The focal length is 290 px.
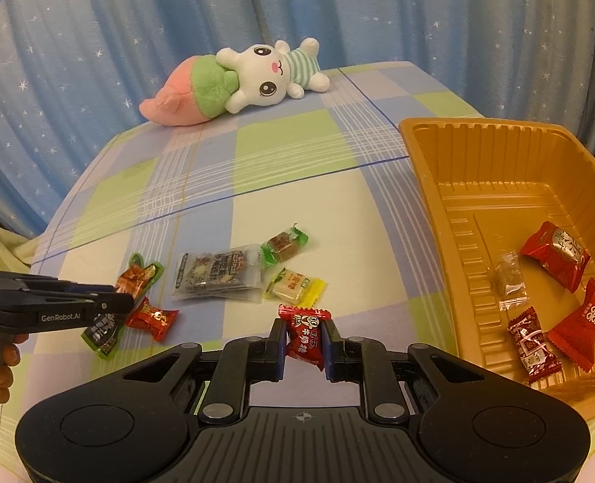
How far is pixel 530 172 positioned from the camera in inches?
9.55

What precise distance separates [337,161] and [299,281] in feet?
0.568

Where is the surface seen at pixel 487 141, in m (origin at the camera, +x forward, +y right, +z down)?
(0.238, 0.189, -0.103)

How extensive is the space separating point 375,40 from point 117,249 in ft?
2.269

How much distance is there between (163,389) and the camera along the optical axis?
0.196 feet

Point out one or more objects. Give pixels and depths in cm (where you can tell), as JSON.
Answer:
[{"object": "orange tray", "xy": [441, 204]}, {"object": "red wrapped candy", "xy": [304, 334], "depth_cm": 12.8}, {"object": "blue starred curtain", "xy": [108, 43], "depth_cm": 50.8}, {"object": "plush rabbit", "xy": [241, 83], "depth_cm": 45.5}]

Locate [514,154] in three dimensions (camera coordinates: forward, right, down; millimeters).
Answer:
(237, 226, -96)

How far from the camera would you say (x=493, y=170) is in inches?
9.94

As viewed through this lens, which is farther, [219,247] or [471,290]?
[219,247]

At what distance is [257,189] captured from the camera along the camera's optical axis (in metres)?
0.332

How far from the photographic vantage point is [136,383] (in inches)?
2.35

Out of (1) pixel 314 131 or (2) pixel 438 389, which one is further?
(1) pixel 314 131

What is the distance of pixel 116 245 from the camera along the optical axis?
332 mm

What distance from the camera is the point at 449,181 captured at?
0.270 meters

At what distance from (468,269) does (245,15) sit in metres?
0.661

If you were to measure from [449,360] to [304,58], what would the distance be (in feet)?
1.771

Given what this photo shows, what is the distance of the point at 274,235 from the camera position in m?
0.280

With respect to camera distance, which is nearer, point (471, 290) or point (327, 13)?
point (471, 290)
